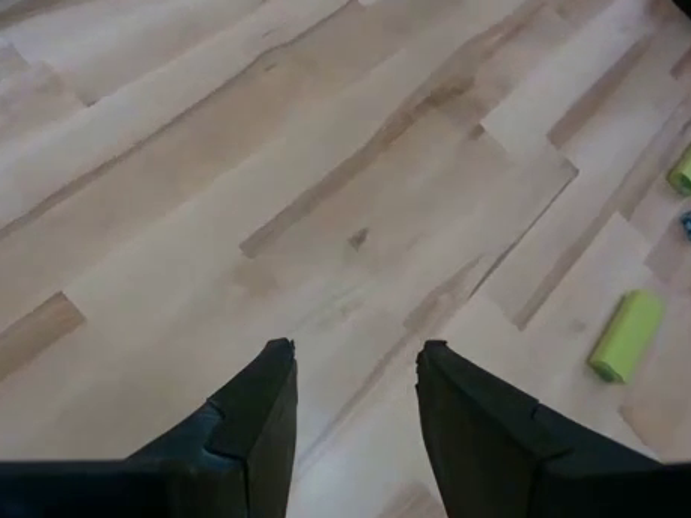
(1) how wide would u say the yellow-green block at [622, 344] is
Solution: Approximately 3.1 centimeters
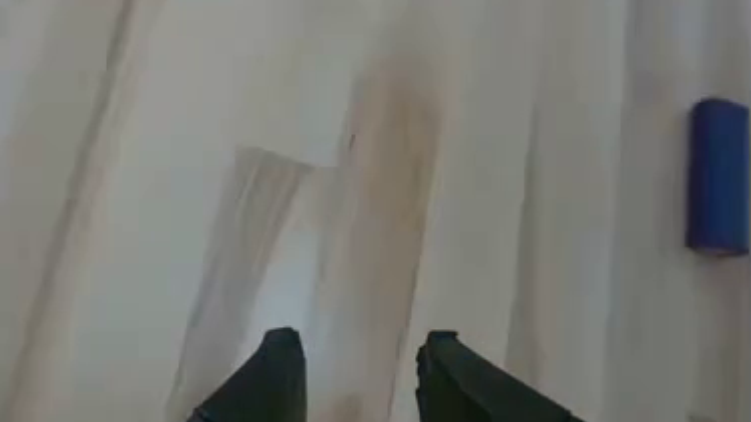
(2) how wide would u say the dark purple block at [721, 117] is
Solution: Approximately 2.7 centimeters
